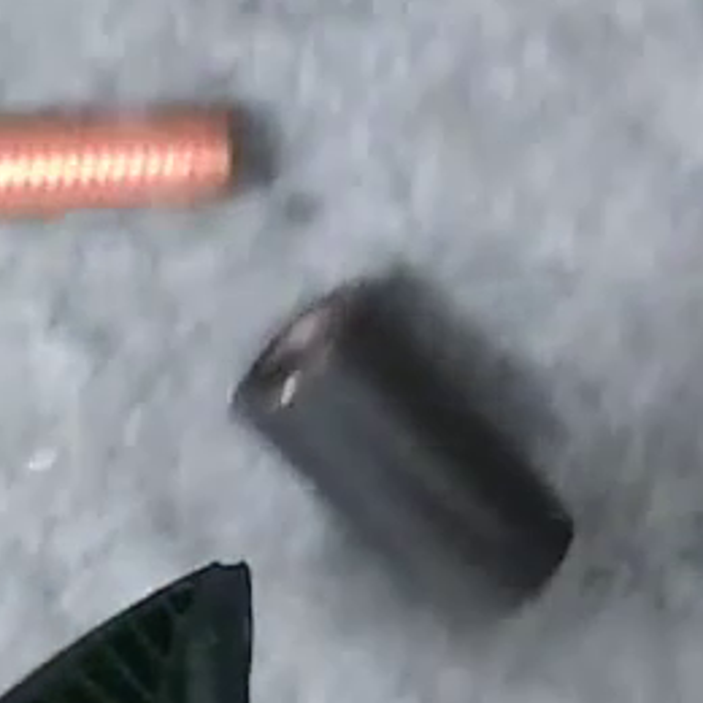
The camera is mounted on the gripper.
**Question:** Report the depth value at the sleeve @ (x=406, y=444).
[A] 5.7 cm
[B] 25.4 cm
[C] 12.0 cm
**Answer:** C

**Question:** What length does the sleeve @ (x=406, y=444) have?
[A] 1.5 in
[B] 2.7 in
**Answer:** A

